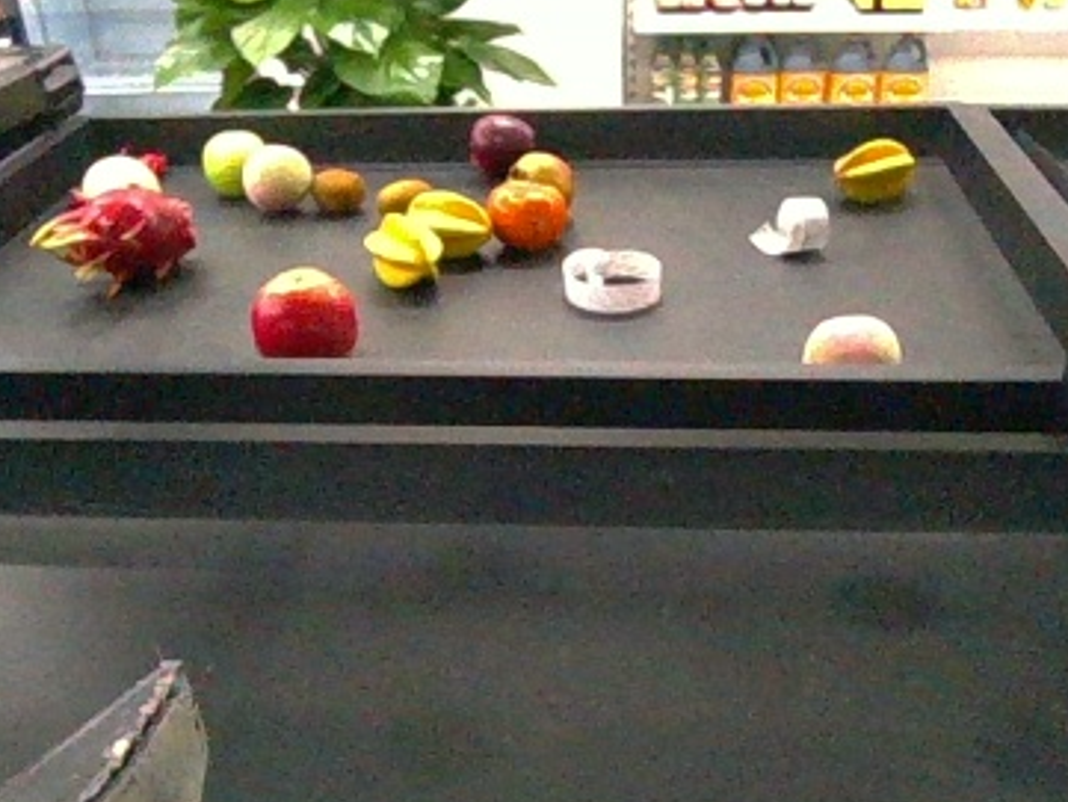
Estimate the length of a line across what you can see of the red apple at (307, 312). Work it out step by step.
Physical size ~ 9.2 cm
Opposite edges: (252, 312), (356, 312)
Size in pixels = 356 - 252 = 104 px
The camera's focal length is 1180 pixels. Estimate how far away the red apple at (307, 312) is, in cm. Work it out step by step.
Distance from the camera = focal length * physical size / size in pixels = 1180 * 9.2 / 104 = 104.4 cm
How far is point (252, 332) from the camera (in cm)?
108.1
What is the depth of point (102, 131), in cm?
161.1
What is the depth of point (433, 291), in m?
1.24
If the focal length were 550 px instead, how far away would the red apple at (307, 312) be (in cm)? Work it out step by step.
Distance from the camera = focal length * physical size / size in pixels = 550 * 9.2 / 104 = 48.7 cm
